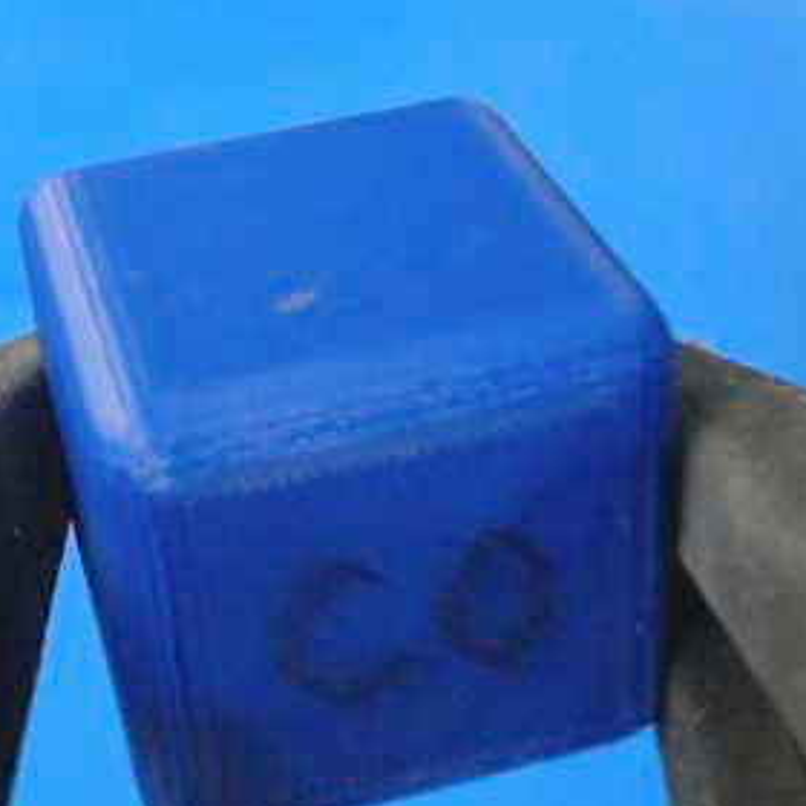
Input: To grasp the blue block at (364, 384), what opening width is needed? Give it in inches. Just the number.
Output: 1.6
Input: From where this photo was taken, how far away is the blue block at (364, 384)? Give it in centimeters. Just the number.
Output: 11.7
